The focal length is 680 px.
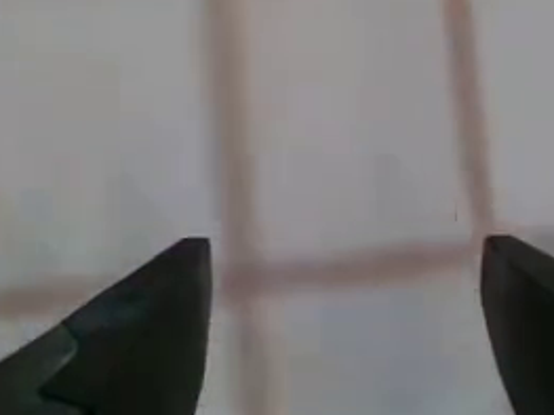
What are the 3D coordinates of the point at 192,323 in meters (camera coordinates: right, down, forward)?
(-0.011, 0.015, 0.092)

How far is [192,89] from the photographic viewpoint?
0.151 metres

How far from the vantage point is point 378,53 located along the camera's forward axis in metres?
0.157

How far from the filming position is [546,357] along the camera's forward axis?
0.285ft

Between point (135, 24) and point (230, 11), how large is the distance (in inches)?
0.83

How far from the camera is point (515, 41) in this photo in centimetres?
16.2

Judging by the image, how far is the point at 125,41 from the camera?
149 millimetres

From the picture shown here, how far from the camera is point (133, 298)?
8.3 cm

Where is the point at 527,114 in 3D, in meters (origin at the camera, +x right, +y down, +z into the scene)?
(0.061, -0.022, 0.163)

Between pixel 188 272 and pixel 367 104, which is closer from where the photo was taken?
pixel 188 272

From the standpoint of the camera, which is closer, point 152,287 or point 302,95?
point 152,287

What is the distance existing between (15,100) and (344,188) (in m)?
0.074

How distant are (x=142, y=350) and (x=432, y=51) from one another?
11.3 centimetres

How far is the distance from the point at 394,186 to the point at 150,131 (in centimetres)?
5.7

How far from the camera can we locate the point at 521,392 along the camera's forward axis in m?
0.095

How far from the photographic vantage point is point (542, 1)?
0.163 meters

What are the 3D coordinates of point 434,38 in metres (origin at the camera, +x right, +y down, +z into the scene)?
(0.037, -0.040, 0.159)

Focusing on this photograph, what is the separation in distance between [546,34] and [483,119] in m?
0.027

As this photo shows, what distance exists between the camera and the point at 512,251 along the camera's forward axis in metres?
0.100

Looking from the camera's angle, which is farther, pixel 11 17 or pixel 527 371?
pixel 11 17
